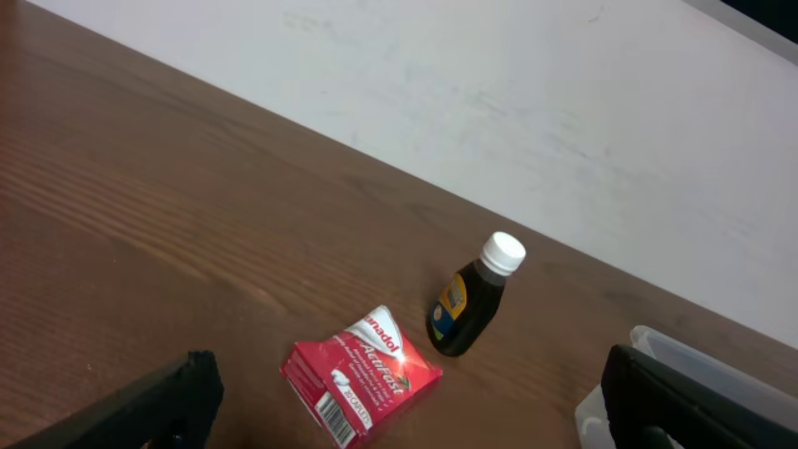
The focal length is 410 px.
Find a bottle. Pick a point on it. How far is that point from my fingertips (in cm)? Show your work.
Where the fingertips would meet: pixel (398, 369), depth ~ 9.5 cm
Bottle: pixel (464, 309), depth ~ 32.4 cm
Forward = object depth - fingertip depth = 32.4 - 9.5 = 22.9 cm
Right of the fingertips ~ 5.1 cm
Down from the fingertips ~ 3.4 cm
Straight-line distance = sqrt(forward**2 + right**2 + down**2) = sqrt(22.9**2 + 5.1**2 + 3.4**2) = 23.7 cm
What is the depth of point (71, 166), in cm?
34.3
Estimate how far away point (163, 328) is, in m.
0.26
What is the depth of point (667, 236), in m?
0.63
